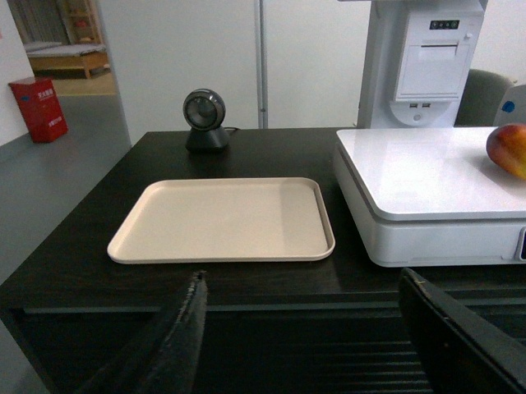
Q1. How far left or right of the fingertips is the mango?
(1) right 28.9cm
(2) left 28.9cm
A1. (1) right 28.9cm

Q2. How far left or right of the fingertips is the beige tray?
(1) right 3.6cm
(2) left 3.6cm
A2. (2) left 3.6cm

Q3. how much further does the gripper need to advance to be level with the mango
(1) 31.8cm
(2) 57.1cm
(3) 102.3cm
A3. (1) 31.8cm

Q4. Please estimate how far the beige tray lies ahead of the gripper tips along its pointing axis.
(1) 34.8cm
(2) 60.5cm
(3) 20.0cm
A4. (1) 34.8cm

